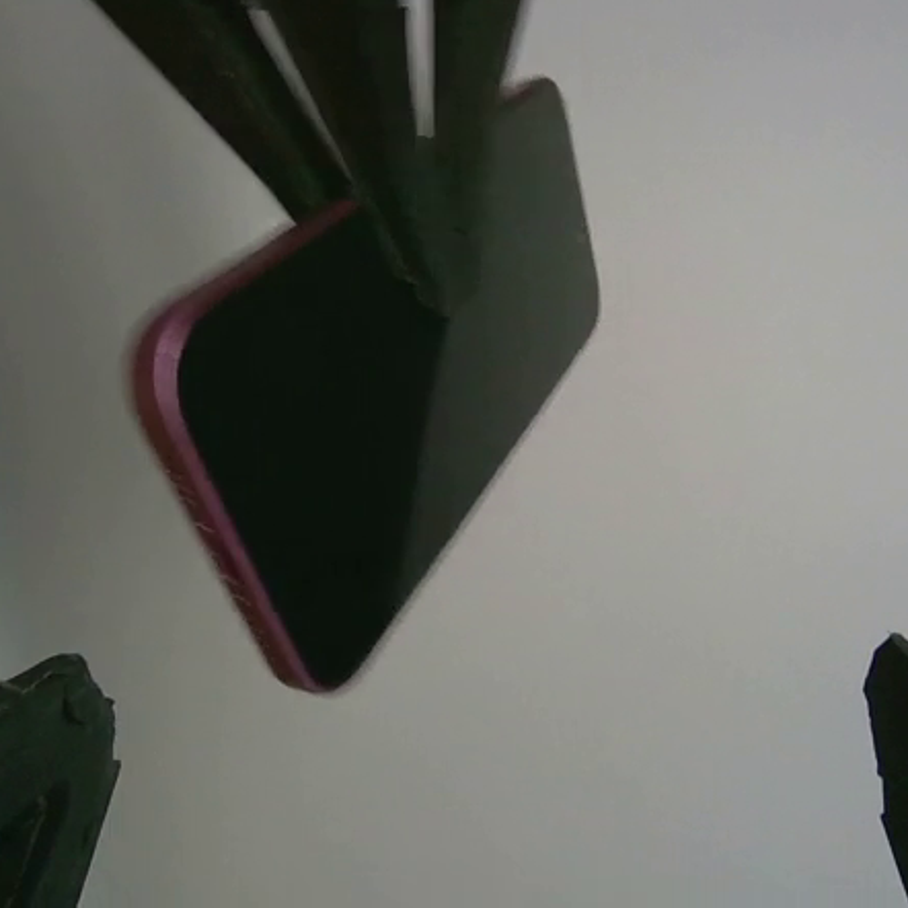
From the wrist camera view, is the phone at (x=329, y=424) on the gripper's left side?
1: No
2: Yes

2

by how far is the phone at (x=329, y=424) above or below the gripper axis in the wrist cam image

1.5 cm up

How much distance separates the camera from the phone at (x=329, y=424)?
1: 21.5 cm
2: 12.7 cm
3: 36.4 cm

2

